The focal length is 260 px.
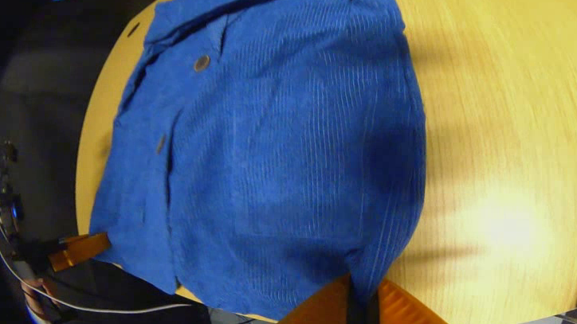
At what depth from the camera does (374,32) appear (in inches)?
6.54

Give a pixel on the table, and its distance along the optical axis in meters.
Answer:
(558, 111), 0.100 meters

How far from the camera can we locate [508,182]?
0.12 m

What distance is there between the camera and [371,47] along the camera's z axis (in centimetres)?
16.7

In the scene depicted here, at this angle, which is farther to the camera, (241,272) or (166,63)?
(166,63)

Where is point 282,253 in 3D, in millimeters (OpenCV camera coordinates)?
(-7, 72, 168)

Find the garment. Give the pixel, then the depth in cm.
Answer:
(271, 126), 19.2 cm

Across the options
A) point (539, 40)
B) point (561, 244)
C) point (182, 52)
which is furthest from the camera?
point (182, 52)

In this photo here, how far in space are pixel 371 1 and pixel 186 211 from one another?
0.853ft

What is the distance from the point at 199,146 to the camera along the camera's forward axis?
217mm

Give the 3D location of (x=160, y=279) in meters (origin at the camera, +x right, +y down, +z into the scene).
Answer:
(-0.153, 0.138, 0.231)

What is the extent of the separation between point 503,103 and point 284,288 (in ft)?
0.71

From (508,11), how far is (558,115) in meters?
0.12

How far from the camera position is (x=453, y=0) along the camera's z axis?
0.15 meters

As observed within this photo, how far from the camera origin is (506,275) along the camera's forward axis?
0.339ft

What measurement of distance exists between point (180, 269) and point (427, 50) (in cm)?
30.6

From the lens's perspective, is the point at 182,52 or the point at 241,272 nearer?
the point at 241,272

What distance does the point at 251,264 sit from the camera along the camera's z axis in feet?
0.58

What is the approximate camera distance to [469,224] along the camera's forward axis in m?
0.12
